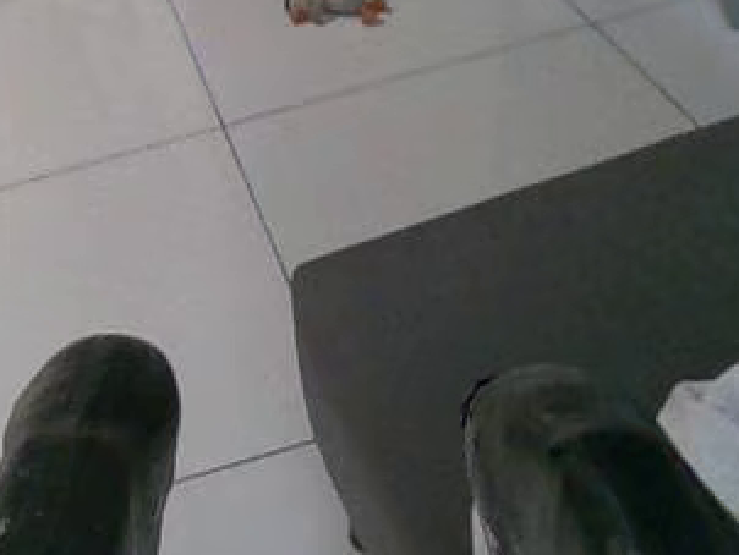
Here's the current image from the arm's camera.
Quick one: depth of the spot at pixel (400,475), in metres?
0.604 metres, roughly.
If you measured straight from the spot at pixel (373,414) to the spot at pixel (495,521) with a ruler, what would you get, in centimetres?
The distance is about 53.6 centimetres.
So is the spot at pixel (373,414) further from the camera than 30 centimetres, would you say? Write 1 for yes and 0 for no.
1
